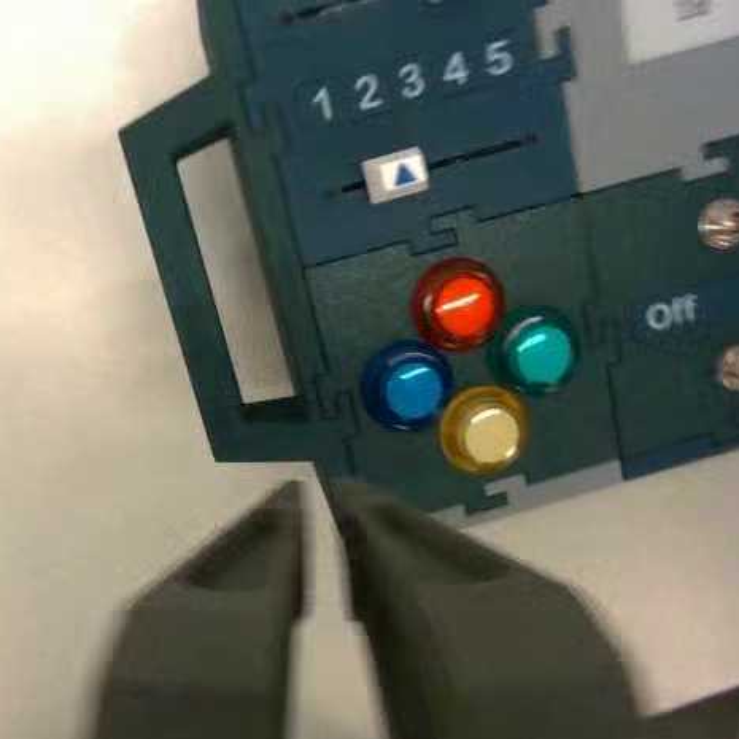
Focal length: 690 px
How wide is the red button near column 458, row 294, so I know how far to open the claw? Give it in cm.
Roughly 3.0 centimetres.

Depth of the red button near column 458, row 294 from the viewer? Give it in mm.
I'd say 235 millimetres.

